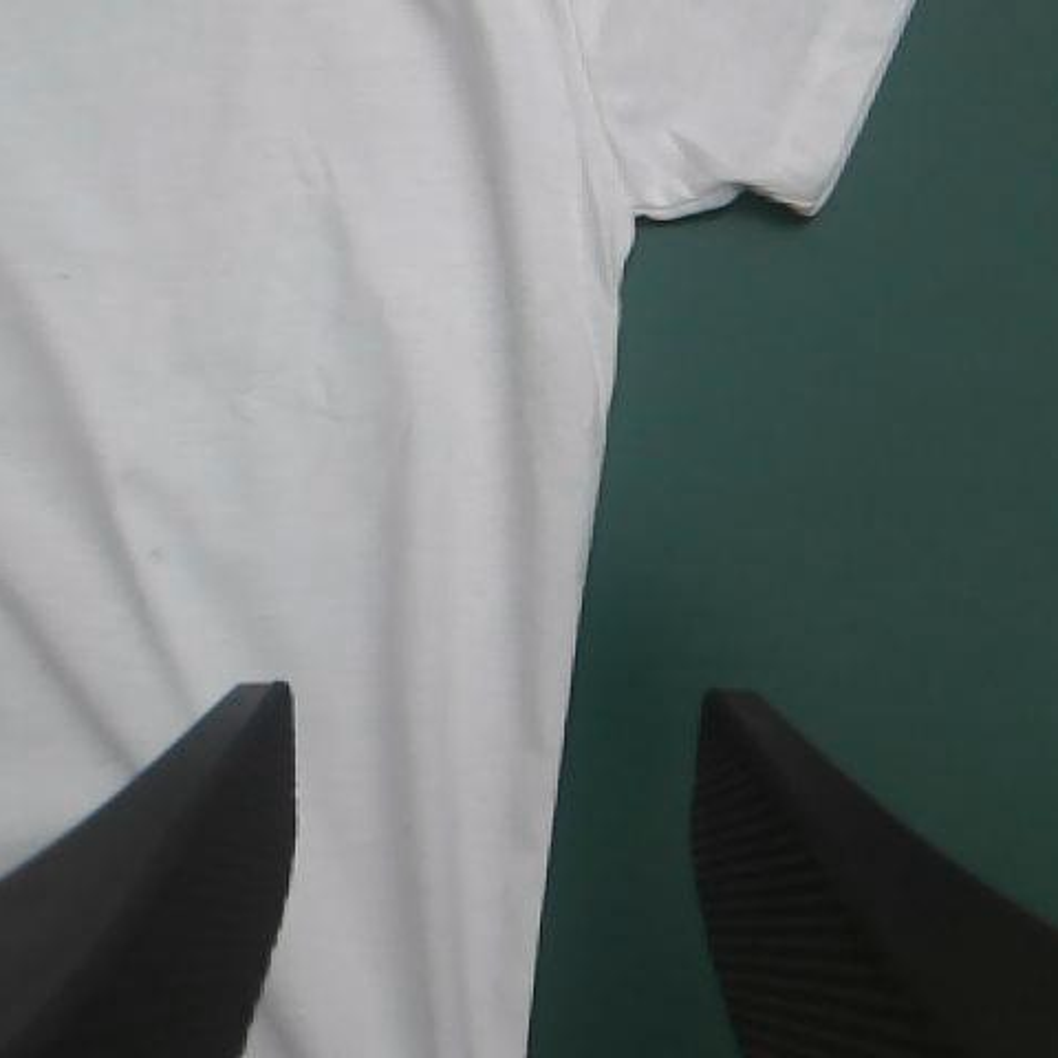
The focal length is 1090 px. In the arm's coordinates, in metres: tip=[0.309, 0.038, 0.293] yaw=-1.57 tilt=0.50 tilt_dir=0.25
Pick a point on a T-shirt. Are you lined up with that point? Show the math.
T-shirt: at (201, 314)
Spot straight below the gripper: (576, 667)
Error right in the image ≈ -0.118 m
Error up in the image ≈ 0.107 m
Image right, in the arm's axes = (cos(yaw), sin(yaw)) = (cos(-1.57), sin(-1.57)) = (0.001, -1.000)
Image up, in the arm's axes = (-sin(yaw), cos(yaw)) = (1.000, 0.001)
Move = error right * image right + error up * image up = -0.118 * (0.001, -1.000) + 0.107 * (1.000, 0.001) = (0.107, 0.118) m
Goal = tip + move = (0.309, 0.038) + (0.107, 0.118) = (0.416, 0.156) m
Length of the move = sqrt(0.107^2 + 0.118^2) = 0.159 m
Lined up (within 0.02 m)? 0.159 >= 0.02, so no
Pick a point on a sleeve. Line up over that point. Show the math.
Sleeve: at (724, 98)
Spot straight below the gripper: (576, 667)
Error right in the image ≈ 0.044 m
Error up in the image ≈ 0.180 m
Image right, in the arm's axes = (cos(yaw), sin(yaw)) = (cos(-1.57), sin(-1.57)) = (0.001, -1.000)
Image up, in the arm's axes = (-sin(yaw), cos(yaw)) = (1.000, 0.001)
Move = error right * image right + error up * image up = 0.044 * (0.001, -1.000) + 0.180 * (1.000, 0.001) = (0.180, -0.044) m
Goal = tip + move = (0.309, 0.038) + (0.180, -0.044) = (0.489, -0.006) m
Length of the move = sqrt(0.180^2 + (-0.044)^2) = 0.185 m
Lined up before the move (within 0.02 m)? 0.185 >= 0.02, so no
